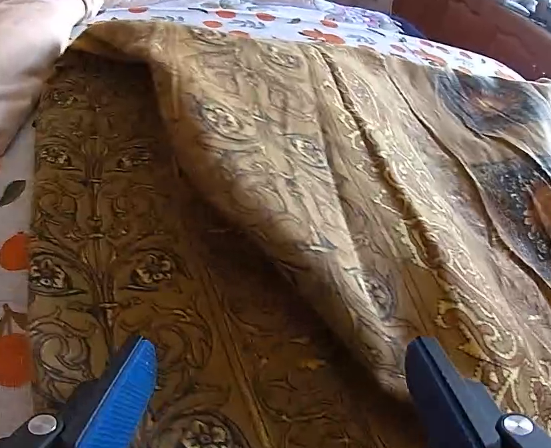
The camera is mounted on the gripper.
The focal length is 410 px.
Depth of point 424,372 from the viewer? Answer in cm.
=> Close to 9.3cm.
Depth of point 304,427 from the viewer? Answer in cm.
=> Close to 12.6cm.
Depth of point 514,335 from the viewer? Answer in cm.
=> Close to 14.3cm.
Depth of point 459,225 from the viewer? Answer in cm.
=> Close to 19.5cm.
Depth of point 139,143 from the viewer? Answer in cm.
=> Close to 20.9cm.
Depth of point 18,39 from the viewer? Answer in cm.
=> Close to 20.2cm.
